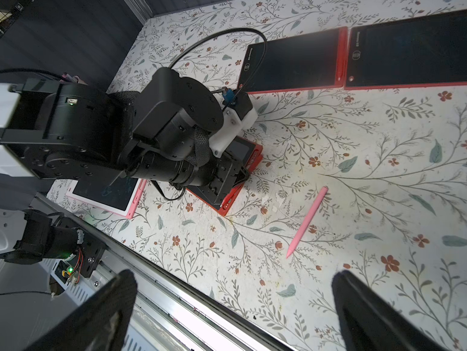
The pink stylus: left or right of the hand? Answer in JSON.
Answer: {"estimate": "right"}
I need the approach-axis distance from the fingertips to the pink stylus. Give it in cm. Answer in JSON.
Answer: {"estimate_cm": 18.4}
